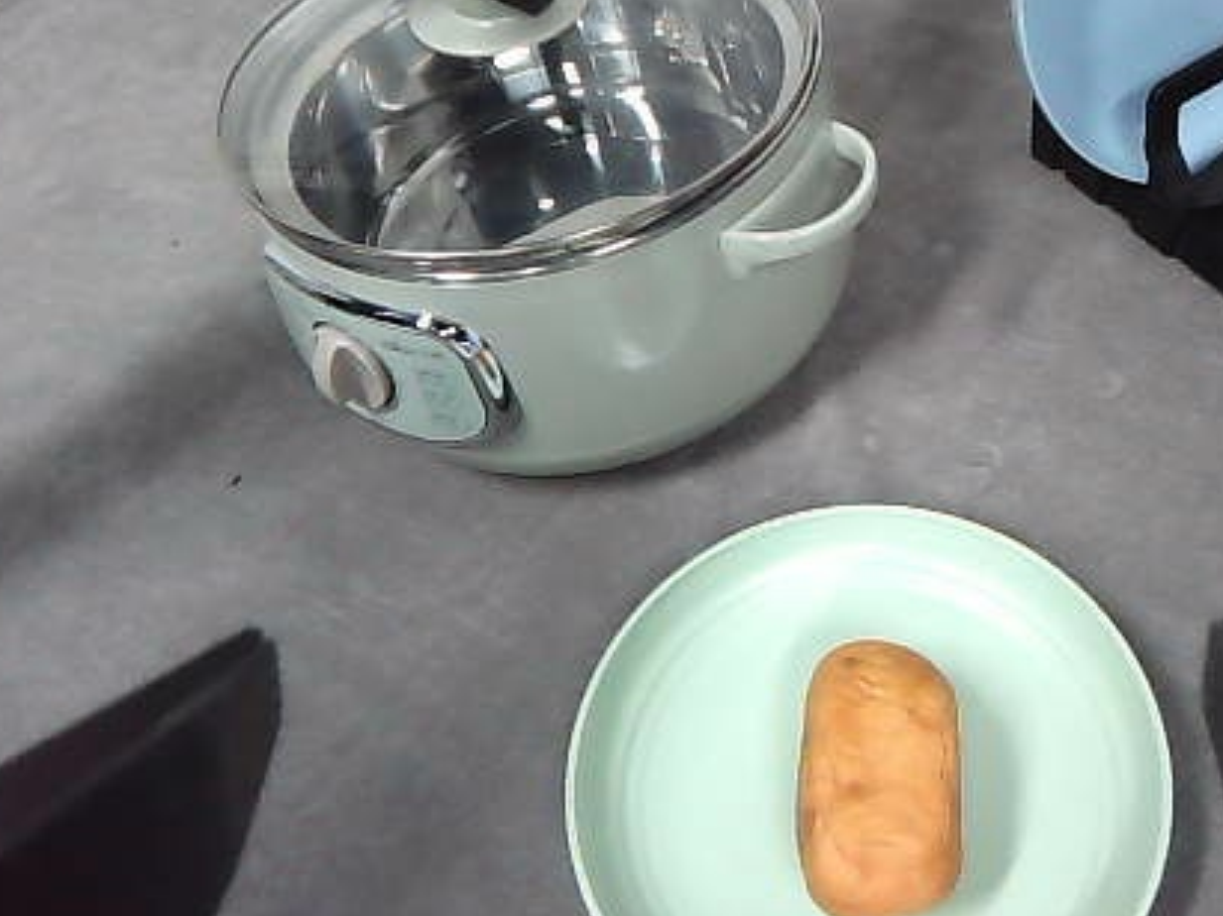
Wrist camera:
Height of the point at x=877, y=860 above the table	5.0 cm
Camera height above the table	45.4 cm
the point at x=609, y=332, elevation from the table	10.1 cm
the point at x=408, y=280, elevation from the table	13.2 cm
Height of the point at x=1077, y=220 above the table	0.0 cm
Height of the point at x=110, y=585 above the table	0.0 cm
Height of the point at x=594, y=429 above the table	5.3 cm
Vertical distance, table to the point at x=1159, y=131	5.3 cm
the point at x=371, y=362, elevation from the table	9.6 cm
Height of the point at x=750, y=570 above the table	1.6 cm
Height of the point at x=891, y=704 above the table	5.5 cm
